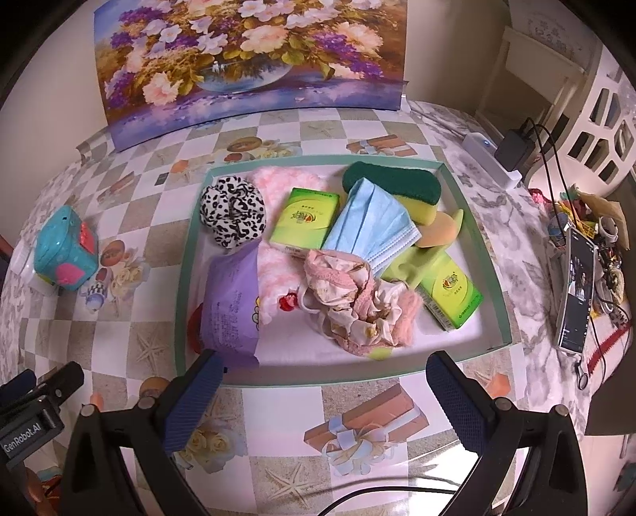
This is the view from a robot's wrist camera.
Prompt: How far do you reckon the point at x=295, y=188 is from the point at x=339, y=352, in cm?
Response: 15.5

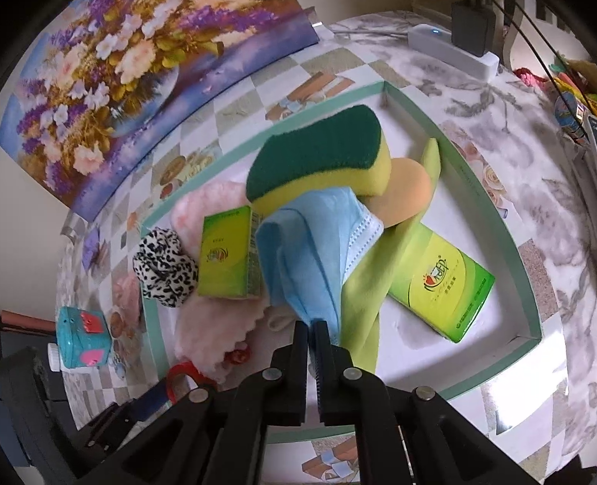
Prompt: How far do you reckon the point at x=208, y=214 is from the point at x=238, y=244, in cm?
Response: 6.1

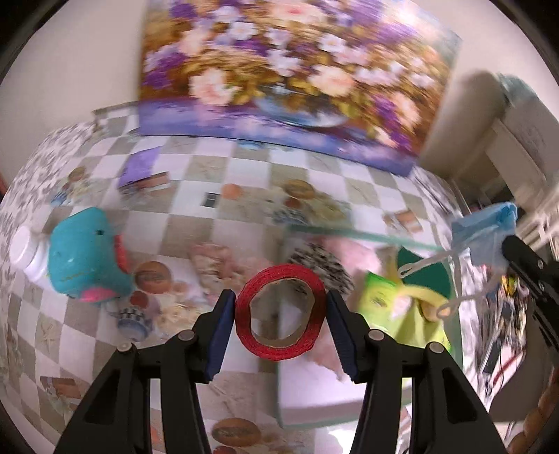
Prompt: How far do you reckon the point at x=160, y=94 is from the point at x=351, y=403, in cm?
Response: 55.2

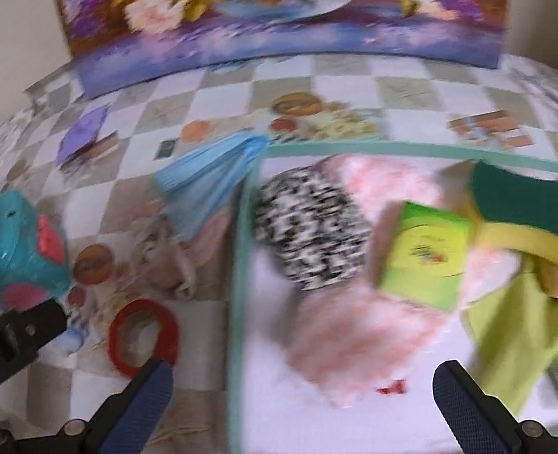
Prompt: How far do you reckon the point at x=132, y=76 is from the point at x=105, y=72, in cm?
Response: 4.7

